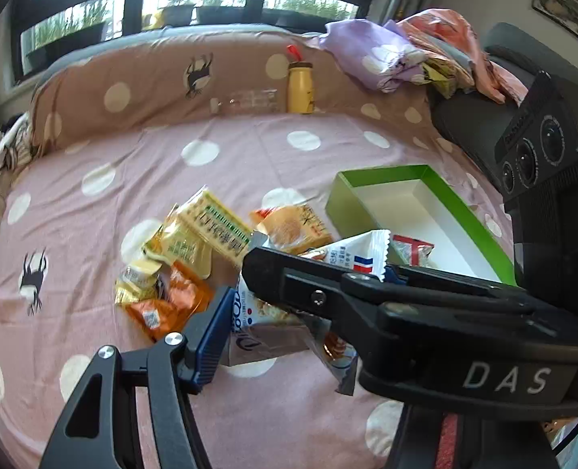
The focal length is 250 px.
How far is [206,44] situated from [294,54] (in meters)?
0.218

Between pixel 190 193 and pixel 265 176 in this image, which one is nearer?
pixel 190 193

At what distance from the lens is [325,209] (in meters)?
0.358

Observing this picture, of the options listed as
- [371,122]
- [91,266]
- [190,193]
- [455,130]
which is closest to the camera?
[91,266]

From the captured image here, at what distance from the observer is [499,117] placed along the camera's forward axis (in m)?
0.540

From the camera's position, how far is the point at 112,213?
29.0cm

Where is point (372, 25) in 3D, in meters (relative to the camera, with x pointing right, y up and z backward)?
(0.274, 0.706, -0.574)

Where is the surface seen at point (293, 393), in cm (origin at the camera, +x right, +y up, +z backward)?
(0.3, -15.2, -20.0)

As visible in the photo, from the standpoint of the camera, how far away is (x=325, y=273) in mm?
77

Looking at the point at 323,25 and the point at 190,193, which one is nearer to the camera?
the point at 190,193

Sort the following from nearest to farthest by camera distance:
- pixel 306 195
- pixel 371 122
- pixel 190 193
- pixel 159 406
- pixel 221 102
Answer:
pixel 159 406 → pixel 190 193 → pixel 306 195 → pixel 221 102 → pixel 371 122

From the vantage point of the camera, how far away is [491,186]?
0.586 metres

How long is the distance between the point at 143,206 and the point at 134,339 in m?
0.187

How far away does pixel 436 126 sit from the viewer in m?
0.724

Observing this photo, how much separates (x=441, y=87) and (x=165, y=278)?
98.6 cm

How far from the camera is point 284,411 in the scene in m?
0.187

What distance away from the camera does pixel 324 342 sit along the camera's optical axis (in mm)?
85

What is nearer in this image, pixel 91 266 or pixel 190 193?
pixel 91 266

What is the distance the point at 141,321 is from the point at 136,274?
0.152ft

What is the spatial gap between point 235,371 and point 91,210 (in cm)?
30.8

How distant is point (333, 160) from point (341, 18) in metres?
1.298

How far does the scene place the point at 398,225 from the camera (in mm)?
364

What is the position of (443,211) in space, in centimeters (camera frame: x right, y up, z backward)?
(26.5, 3.8, -36.6)
